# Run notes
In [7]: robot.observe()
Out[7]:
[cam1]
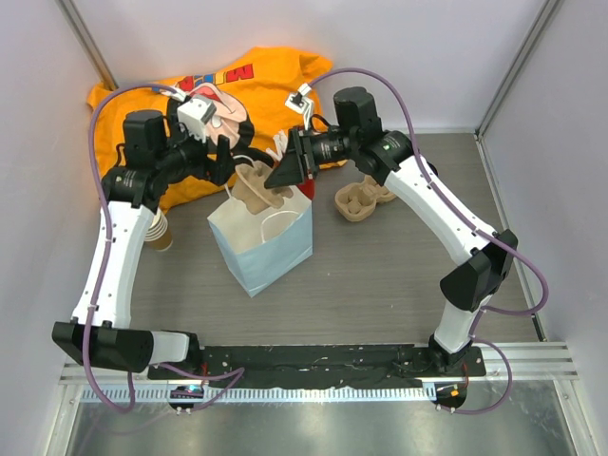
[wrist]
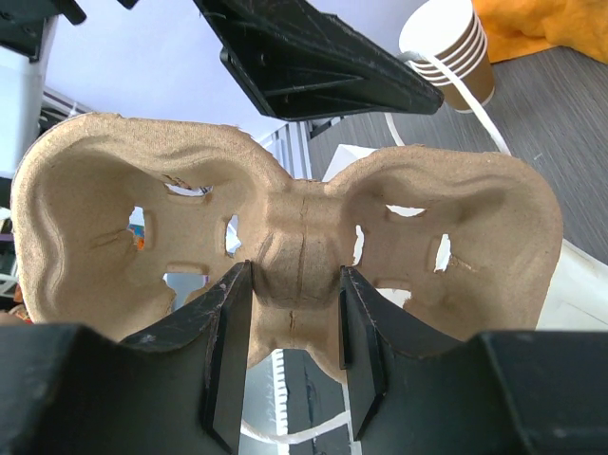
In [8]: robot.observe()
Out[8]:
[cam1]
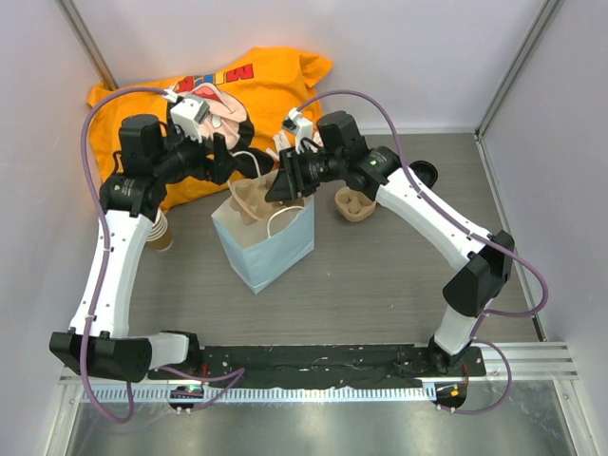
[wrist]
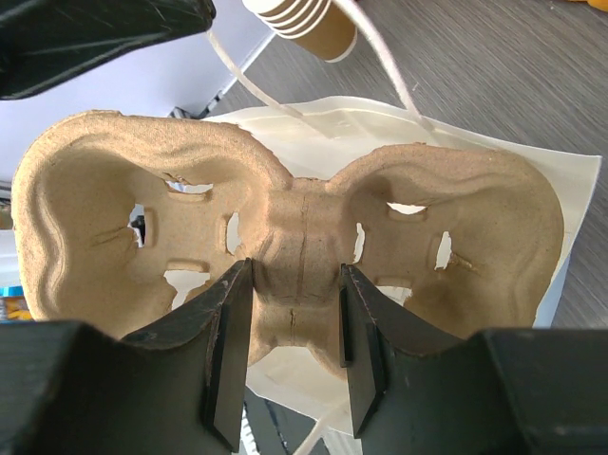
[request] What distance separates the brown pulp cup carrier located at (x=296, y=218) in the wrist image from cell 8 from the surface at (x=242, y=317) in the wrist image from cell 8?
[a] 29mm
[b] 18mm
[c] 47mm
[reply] c
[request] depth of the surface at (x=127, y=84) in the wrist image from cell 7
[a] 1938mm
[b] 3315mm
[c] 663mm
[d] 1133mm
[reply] c
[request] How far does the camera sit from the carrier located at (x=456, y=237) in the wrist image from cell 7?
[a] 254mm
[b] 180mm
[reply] b
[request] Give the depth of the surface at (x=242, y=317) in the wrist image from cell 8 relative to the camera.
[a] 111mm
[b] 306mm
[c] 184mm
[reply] a
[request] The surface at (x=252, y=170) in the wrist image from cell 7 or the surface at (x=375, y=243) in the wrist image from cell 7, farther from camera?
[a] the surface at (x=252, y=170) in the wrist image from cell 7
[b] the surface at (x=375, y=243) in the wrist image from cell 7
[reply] b
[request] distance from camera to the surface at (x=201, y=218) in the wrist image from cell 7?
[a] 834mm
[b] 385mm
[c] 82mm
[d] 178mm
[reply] d
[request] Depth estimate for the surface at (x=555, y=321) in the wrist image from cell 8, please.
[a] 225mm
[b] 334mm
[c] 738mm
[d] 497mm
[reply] b
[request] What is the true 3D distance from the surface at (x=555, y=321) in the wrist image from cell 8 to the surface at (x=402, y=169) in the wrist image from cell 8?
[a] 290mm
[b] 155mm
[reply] a
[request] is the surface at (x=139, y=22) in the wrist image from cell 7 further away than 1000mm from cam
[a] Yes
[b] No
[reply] b
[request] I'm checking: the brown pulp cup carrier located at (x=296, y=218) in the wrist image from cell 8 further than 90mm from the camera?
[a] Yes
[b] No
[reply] a
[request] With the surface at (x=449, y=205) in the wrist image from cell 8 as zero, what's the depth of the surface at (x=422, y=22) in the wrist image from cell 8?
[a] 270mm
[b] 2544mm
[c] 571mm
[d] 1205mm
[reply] a
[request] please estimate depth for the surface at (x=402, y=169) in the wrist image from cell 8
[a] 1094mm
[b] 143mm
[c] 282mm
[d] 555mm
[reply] b
